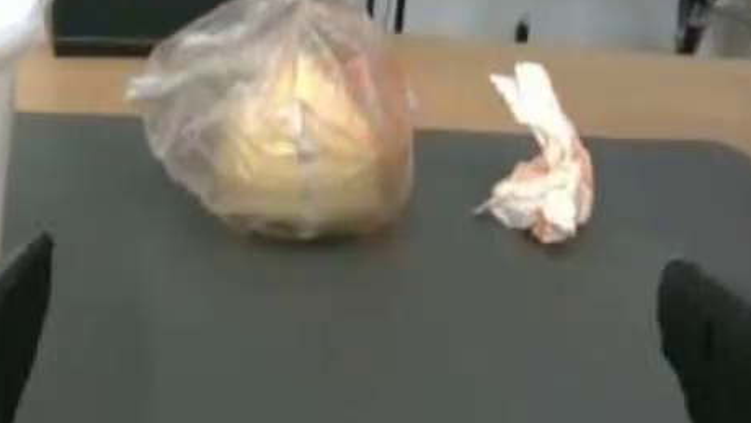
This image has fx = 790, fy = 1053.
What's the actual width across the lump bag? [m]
approx. 0.107 m
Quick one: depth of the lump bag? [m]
approx. 0.321 m
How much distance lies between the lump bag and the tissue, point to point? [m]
approx. 0.138 m
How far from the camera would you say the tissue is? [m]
approx. 0.377 m
